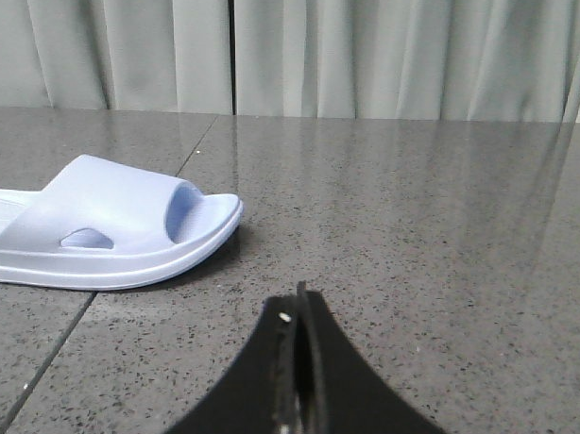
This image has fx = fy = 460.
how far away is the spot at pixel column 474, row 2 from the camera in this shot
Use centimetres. about 64.6 cm
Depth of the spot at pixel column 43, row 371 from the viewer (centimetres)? about 22.7 cm
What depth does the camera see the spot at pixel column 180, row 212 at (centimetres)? about 33.3 cm
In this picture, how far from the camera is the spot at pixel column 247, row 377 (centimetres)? about 7.8 cm
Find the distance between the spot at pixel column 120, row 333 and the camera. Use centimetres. about 25.3 cm
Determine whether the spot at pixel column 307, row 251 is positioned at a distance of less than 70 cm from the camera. yes
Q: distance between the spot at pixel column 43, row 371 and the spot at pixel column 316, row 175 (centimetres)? about 32.2 cm
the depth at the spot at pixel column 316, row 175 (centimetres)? about 48.8 cm
